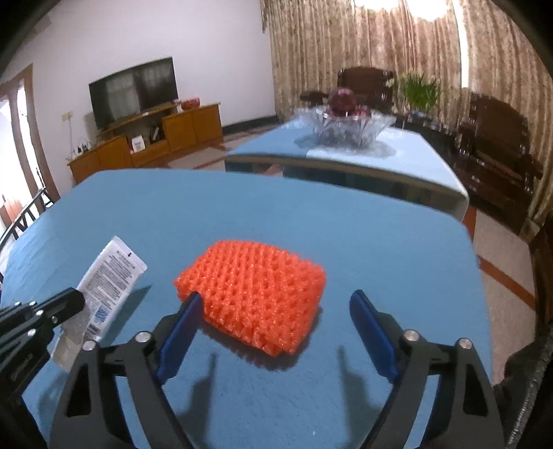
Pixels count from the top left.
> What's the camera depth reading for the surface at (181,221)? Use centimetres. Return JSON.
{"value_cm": 27.8}
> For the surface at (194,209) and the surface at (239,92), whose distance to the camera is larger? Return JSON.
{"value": "surface at (239,92)"}
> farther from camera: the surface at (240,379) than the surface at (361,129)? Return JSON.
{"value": false}
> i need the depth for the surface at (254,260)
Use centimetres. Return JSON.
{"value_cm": 15.4}
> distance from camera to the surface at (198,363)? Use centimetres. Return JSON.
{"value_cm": 12.8}
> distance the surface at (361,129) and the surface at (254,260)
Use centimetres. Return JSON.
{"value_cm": 42.5}
